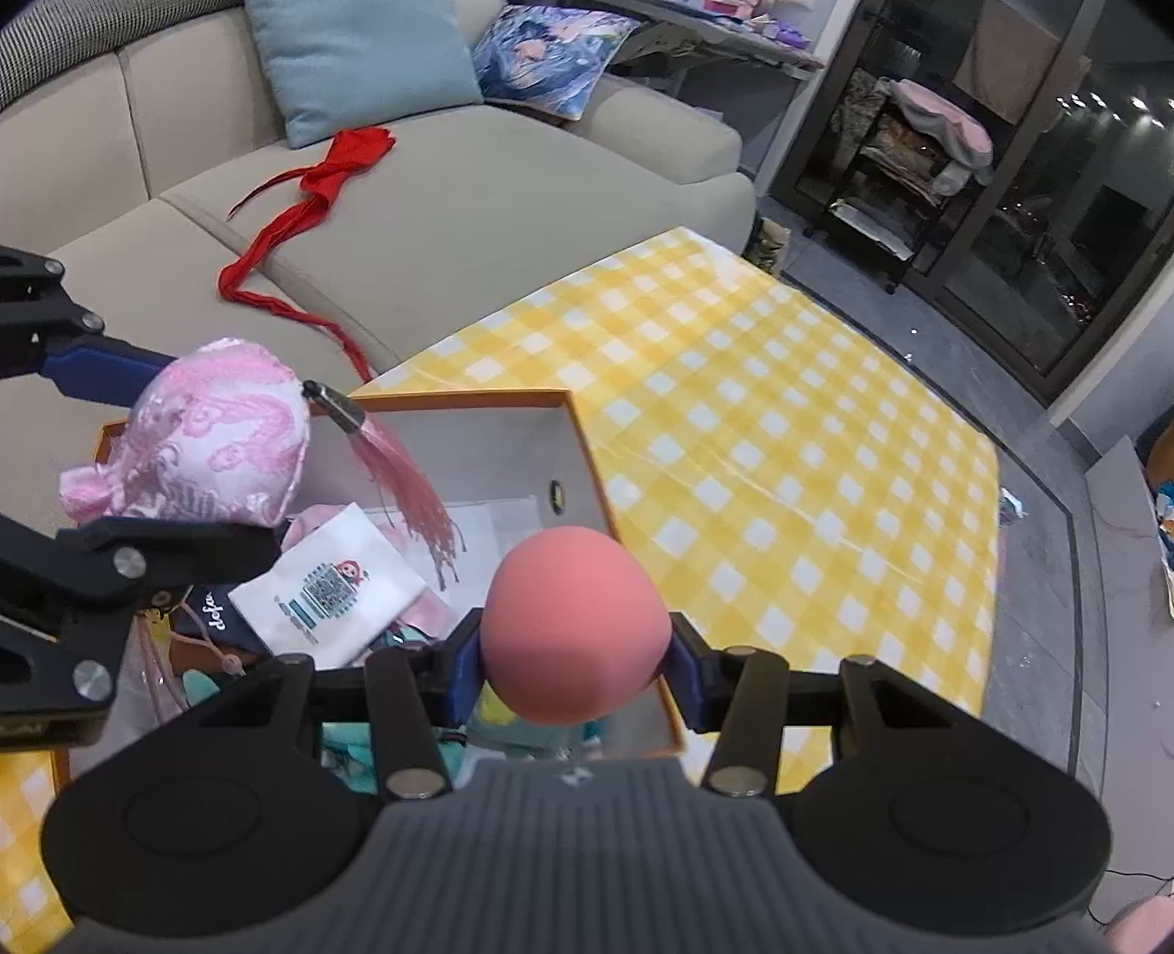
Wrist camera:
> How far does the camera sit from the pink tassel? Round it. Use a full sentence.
The distance between the lens and the pink tassel is 16 cm.
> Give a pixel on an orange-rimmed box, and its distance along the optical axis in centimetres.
(x=580, y=447), 30 cm
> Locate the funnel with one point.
I can't spot any funnel.
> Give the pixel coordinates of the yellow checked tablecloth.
(x=770, y=439)
